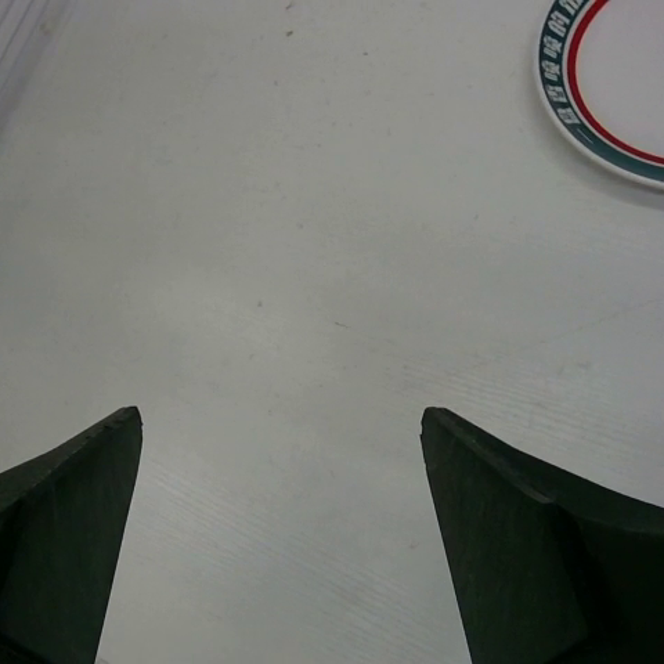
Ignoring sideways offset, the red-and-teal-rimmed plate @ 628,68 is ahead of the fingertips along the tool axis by 27 centimetres.
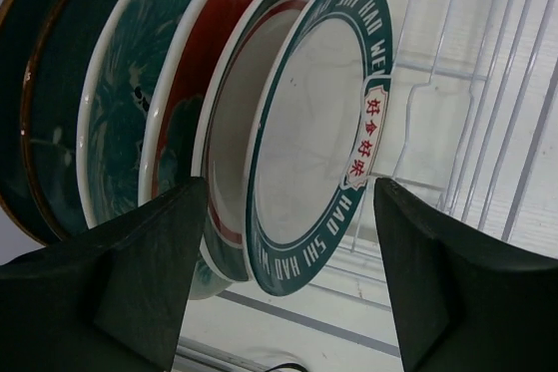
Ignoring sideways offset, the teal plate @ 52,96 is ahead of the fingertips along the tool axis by 4 centimetres.
